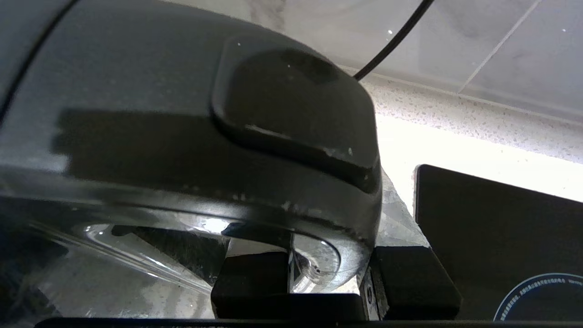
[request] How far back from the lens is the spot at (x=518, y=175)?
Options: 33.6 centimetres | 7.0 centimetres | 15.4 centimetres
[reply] 33.6 centimetres
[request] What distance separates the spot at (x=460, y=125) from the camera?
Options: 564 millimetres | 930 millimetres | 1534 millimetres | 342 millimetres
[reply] 342 millimetres
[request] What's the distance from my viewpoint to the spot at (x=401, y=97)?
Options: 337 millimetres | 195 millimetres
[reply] 337 millimetres
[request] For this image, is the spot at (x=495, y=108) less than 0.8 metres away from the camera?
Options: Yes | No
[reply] Yes
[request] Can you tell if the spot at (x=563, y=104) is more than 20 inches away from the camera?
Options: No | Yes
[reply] No
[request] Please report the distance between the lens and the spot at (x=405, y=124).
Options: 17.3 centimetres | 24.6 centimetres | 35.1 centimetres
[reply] 35.1 centimetres
